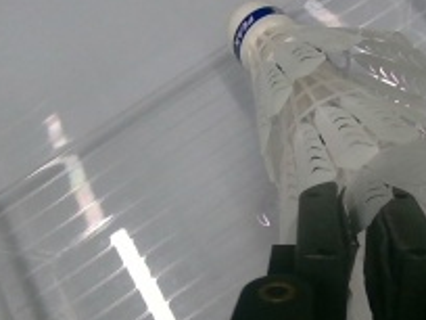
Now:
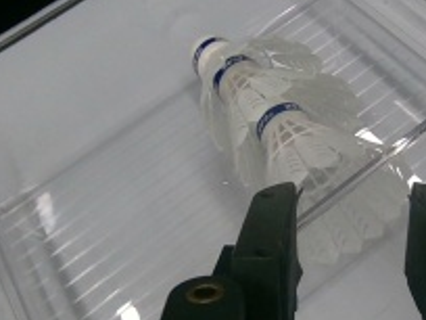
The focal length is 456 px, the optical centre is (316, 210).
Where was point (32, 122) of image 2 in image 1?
[3, 100]
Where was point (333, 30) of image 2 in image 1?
[414, 1]
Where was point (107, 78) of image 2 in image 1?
[103, 45]
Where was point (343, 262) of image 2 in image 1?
out of view
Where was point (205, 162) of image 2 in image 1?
[236, 184]
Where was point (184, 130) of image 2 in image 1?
[208, 134]
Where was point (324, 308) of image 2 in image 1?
out of view
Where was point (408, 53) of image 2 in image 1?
out of view
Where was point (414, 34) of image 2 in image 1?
out of view
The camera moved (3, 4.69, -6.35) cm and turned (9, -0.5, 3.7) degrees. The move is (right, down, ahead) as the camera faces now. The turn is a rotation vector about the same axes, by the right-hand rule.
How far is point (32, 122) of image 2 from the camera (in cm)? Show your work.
Match in image 1: (3, 100)
Lens distortion: small
Without the rotation = (3, 100) rotated by (-9, 0.5, -3.7) degrees = (11, 194)
Shift in y = 194 - 122 = 72 px
Pixels from centre = 194 - 210 = -16 px
Depth = (focal length * move down - pixels from centre * move ahead) / shift = (456 * 4.69 - (-16) * (-6.35)) / 72 = (2138.64 - 101.6) / 72 = 2037.04 / 72 = 28.3 cm
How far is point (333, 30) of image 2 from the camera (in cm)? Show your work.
Match in image 1: (414, 1)
Lens distortion: small
Without the rotation = (414, 1) rotated by (-9, 0.5, -3.7) degrees = (402, 77)
Shift in x = 402 - 333 = 69 px
Pixels from centre = 402 - 316 = 86 px
Depth = (focal length * move right - pixels from centre * move ahead) / shift = (456 * 3 - 86 * (-6.35)) / 69 = (1368 - (-546.1)) / 69 = 1914.1 / 69 = 27.7 cm
